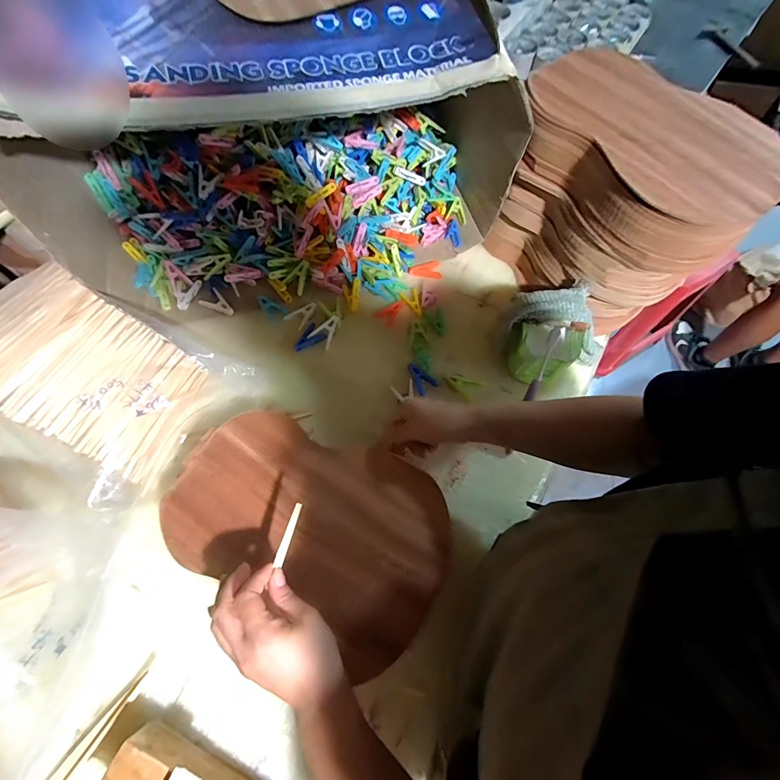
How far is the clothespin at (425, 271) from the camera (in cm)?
66.3
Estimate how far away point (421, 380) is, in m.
0.585
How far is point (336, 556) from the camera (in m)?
0.448
